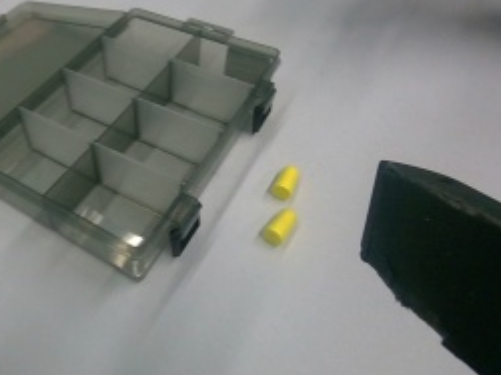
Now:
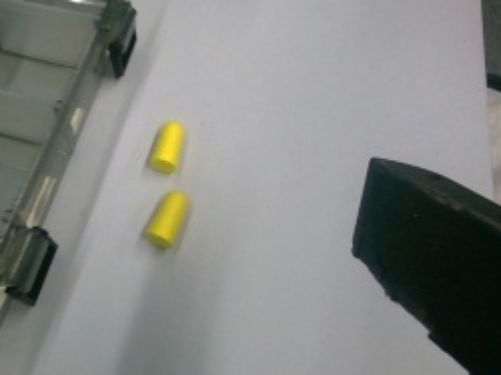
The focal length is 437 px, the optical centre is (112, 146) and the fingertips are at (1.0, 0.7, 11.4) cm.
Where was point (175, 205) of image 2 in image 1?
[288, 217]
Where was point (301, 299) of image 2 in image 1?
[377, 304]
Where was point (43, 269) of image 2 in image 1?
[192, 231]
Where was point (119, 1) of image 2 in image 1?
[267, 80]
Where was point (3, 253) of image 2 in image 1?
[175, 205]
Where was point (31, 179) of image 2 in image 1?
[196, 169]
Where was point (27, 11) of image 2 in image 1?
[203, 75]
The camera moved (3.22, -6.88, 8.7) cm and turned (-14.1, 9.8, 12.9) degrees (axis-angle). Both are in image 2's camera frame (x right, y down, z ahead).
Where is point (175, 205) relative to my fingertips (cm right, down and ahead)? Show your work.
Same point in image 1: (288, 217)
Lens distortion: small
With the camera's turn undone = (288, 217) rotated by (14.1, -9.8, -12.9) degrees = (205, 78)
Shift in y = 78 - 205 = -127 px
Pixels from centre = 78 - 146 = -68 px
Depth = (focal length × move down - pixels from centre × move ahead) / shift = (437 × (-6.88) - (-68) × 8.7) / (-127) = (-3006.56 - (-591.6)) / (-127) = -2414.96 / (-127) = 19.0 cm
Right of the camera = (x - centre x) × depth / focal length = (175 - 112) × 19.0 / 437 = 2.7 cm
Down from the camera = (y - centre y) × depth / focal length = (205 - 146) × 19.0 / 437 = 2.6 cm
From the fingertips = (right, down, depth) - fingertips = (2.7, 2.6, 19.0) - (1.0, 0.7, 11.4) = (1.7, 1.9, 7.6) cm
If I closed now, would that point be between the fingertips? no
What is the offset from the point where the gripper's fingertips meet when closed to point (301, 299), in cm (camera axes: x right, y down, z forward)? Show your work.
Same point in image 1: (377, 304)
Lens distortion: small
With the camera's turn undone = (377, 304) rotated by (14.1, -9.8, -12.9) degrees = (289, 136)
Shift in y = 136 - 299 = -163 px
Pixels from centre = 136 - 146 = -10 px
Depth = (focal length × move down - pixels from centre × move ahead) / shift = (437 × (-6.88) - (-10) × 8.7) / (-163) = (-3006.56 - (-87)) / (-163) = -2919.56 / (-163) = 17.9 cm
Right of the camera = (x - centre x) × depth / focal length = (301 - 112) × 17.9 / 437 = 7.7 cm
Down from the camera = (y - centre y) × depth / focal length = (299 - 146) × 17.9 / 437 = 6.3 cm
From the fingertips = (right, down, depth) - fingertips = (7.7, 6.3, 17.9) - (1.0, 0.7, 11.4) = (6.7, 5.6, 6.5) cm
If I closed now, would that point be between the fingertips? no
